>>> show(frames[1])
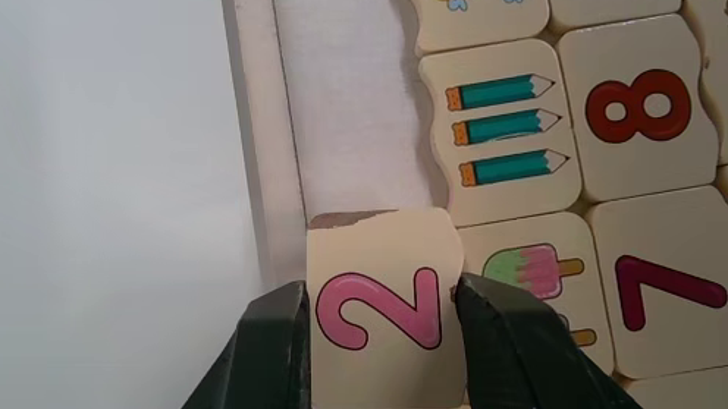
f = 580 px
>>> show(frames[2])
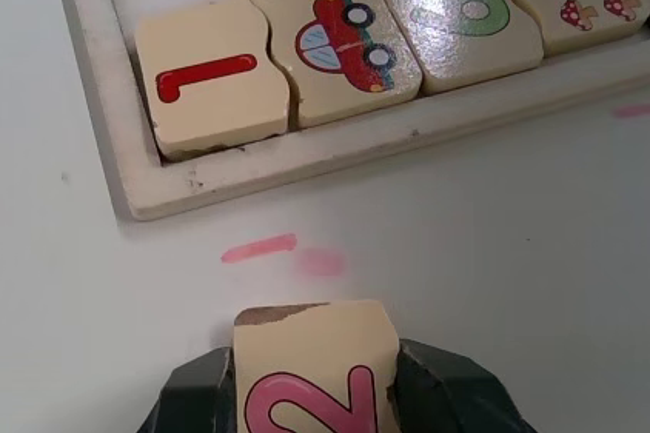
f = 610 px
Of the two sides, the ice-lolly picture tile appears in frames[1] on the right.
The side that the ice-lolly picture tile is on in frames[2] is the left.
